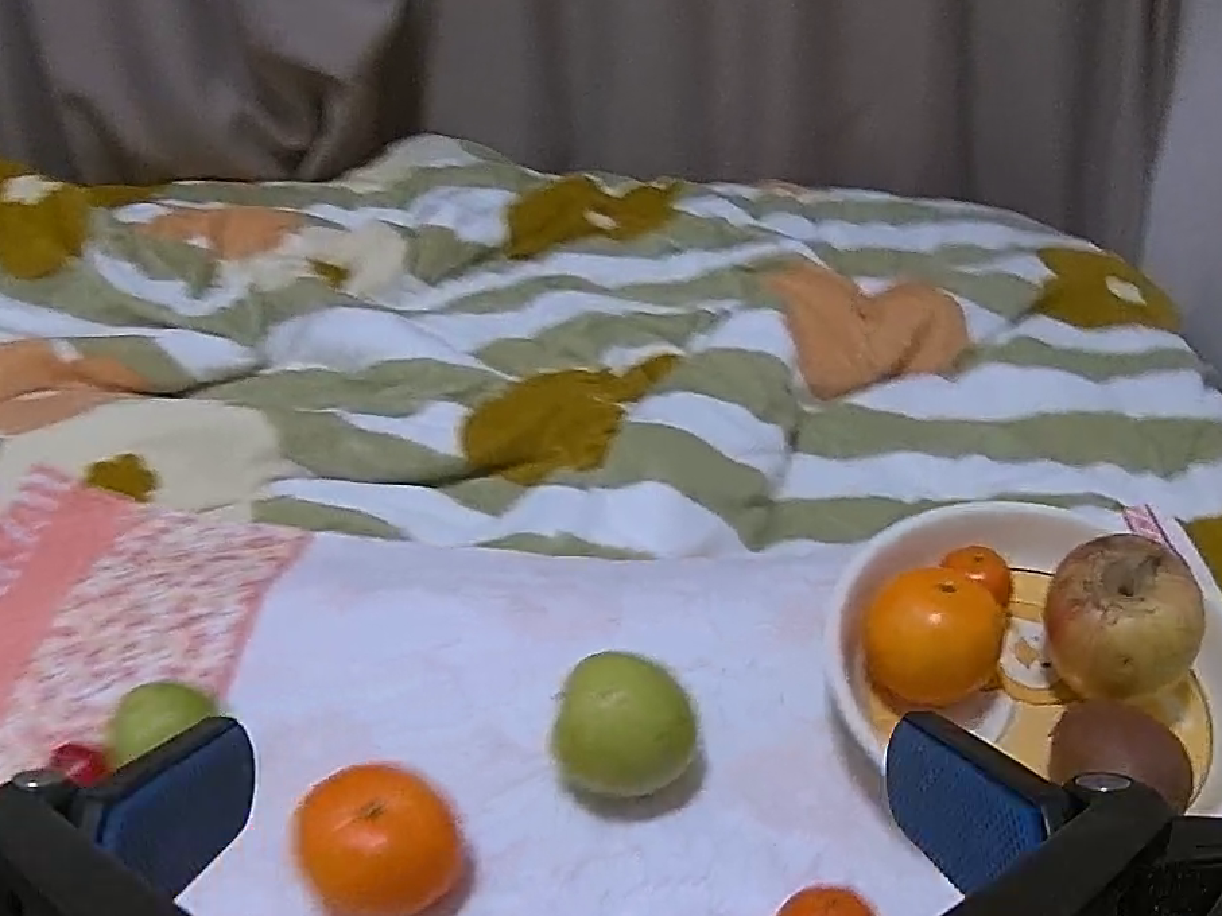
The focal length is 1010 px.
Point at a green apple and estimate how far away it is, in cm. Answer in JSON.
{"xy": [621, 734], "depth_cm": 35.3}
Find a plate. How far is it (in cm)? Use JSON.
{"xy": [1213, 710], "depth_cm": 37.3}
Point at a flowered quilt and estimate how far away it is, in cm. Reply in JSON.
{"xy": [434, 345], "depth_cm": 98.4}
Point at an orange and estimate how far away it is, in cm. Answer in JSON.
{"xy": [375, 838], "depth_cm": 31.8}
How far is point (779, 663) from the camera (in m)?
0.428
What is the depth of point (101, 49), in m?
1.272
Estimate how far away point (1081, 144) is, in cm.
136.8
